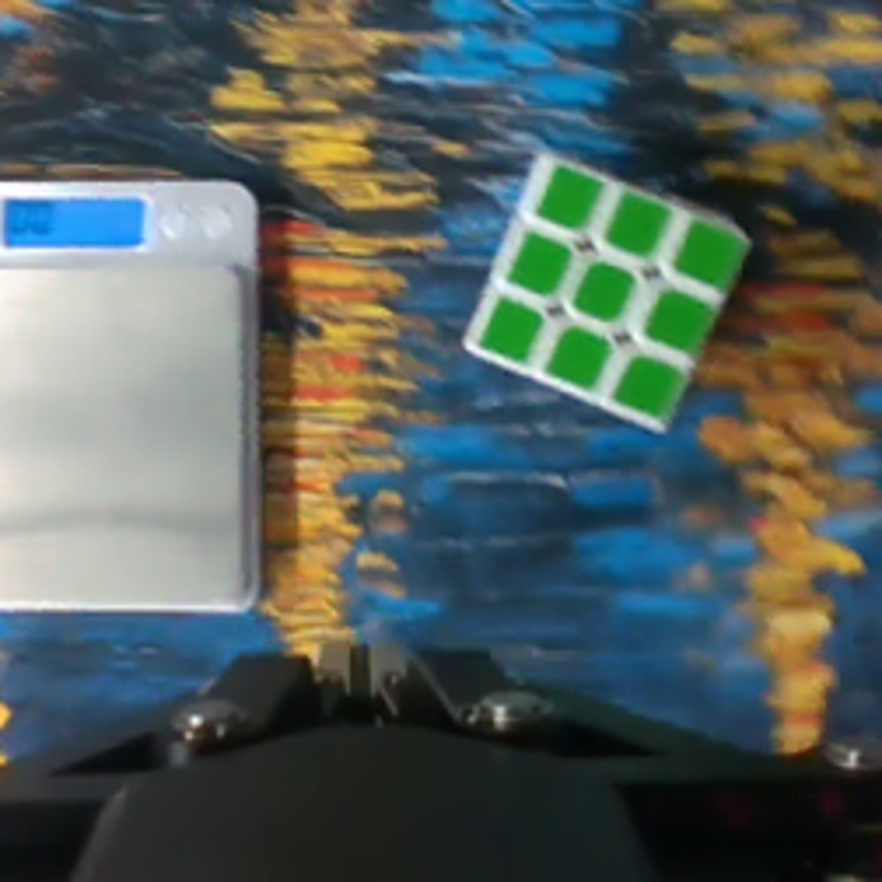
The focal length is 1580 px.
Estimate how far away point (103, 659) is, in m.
0.473
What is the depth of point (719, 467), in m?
0.452
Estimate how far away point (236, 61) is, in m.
0.447
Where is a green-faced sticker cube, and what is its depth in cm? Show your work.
Pixel: (614, 271)
Endpoints: (503, 251), (708, 332)
Size in pixels = √((708 - 503)² + (332 - 251)²) = 220 px
True size ≈ 5.7 cm
Distance = focal length · true size / size in pixels = 1580 · 5.7 / 220 = 40.9 cm
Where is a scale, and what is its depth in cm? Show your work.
Pixel: (78, 285)
Endpoints: (75, 183), (75, 607)
Size in pixels = 607 - 183 = 424 px
True size ≈ 12.3 cm
Distance = focal length · true size / size in pixels = 1580 · 12.3 / 424 = 45.8 cm
